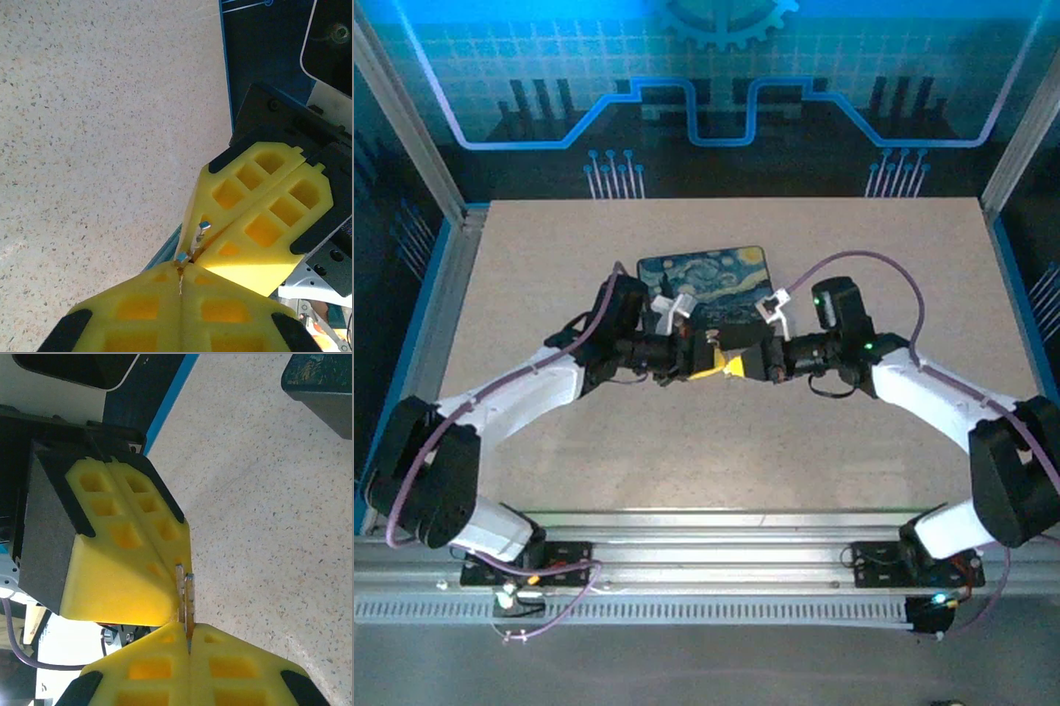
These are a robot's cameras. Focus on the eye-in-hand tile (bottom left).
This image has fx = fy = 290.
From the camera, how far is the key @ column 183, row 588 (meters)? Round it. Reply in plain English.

It's about 0.09 m away.

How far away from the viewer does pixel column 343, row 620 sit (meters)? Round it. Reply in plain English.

0.21 m.

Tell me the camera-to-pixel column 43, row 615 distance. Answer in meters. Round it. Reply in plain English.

Maybe 0.94 m.

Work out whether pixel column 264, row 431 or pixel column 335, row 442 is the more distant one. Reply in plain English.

Pixel column 264, row 431 sits farther back.

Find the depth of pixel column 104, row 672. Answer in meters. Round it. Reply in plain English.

Estimated at 0.06 m.

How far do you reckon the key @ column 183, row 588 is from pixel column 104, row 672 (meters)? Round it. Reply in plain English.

Around 0.04 m.

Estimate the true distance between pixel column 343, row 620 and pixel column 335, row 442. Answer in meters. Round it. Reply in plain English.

About 0.16 m, straight-line.

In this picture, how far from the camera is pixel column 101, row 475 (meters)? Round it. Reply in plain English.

Approximately 0.11 m.

